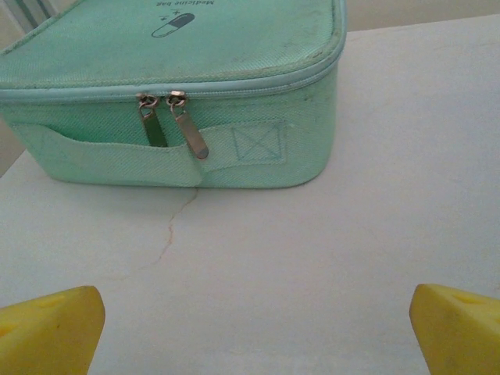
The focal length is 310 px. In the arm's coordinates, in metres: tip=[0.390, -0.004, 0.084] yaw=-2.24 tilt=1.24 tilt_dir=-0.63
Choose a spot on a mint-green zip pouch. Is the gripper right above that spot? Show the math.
Mint-green zip pouch: at (172, 94)
Spot straight below the gripper: (274, 367)
Gap right in the picture: about -0.041 m
Gap up in the picture: about 0.109 m
Picture right, in the arm's axes = (cos(yaw), sin(yaw)) = (cos(-2.24), sin(-2.24)) = (-0.620, -0.784)
Picture up, in the arm's axes = (-sin(yaw), cos(yaw)) = (0.784, -0.620)
Move = gap right * picture right + gap up * picture up = -0.041 * (-0.620, -0.784) + 0.109 * (0.784, -0.620) = (0.111, -0.035) m
Target = tip + move = (0.390, -0.004) + (0.111, -0.035) = (0.501, -0.039) m
Distance to move = sqrt(0.111^2 + (-0.035)^2) = 0.116 m
Lined up (within 0.02 m)? 0.116 >= 0.02, so no
